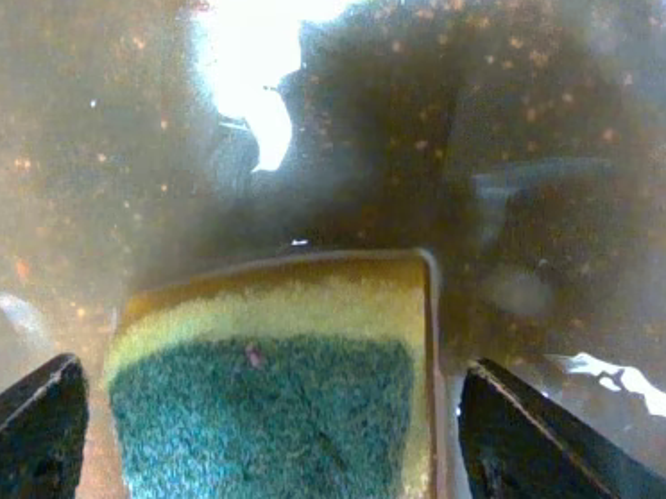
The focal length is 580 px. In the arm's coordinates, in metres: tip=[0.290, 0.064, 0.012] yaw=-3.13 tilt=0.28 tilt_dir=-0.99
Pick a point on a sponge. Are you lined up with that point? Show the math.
Sponge: pixel (269, 372)
Where the gripper would land: (269, 387)
Gap right in the image: about 0.000 m
Gap up in the image: about 0.002 m
Image right, in the arm's axes = (cos(yaw), sin(yaw)) = (cos(-3.13), sin(-3.13)) = (-1.000, -0.012)
Image up, in the arm's axes = (-sin(yaw), cos(yaw)) = (0.012, -1.000)
Move = gap right * image right + gap up * image up = 0.000 * (-1.000, -0.012) + 0.002 * (0.012, -1.000) = (0.000, -0.002) m
New position = tip + move = (0.290, 0.064) + (0.000, -0.002) = (0.290, 0.062) m
Distance to move = sqrt(0.000^2 + (-0.002)^2) = 0.002 m
Lined up (within 0.02 m)? 0.002 < 0.02, so yes
